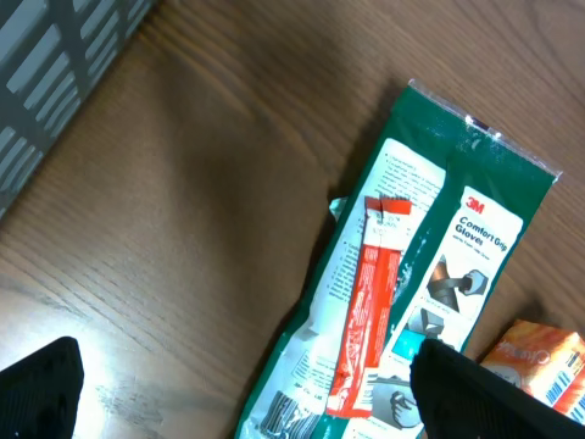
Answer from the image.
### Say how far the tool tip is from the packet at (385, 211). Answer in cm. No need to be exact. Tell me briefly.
roughly 20 centimetres

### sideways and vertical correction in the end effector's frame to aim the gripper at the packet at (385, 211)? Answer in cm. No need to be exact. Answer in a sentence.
The gripper should go 10 centimetres right and 4 centimetres down.

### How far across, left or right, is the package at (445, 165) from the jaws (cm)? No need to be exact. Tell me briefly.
Looks like 14 centimetres right.

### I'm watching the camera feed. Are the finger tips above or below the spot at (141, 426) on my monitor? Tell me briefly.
The finger tips appear above the spot at (141, 426) in the photo.

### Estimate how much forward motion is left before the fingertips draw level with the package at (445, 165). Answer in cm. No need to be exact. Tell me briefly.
19 centimetres or so.

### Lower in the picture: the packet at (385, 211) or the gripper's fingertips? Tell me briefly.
The gripper's fingertips are lower in the picture.

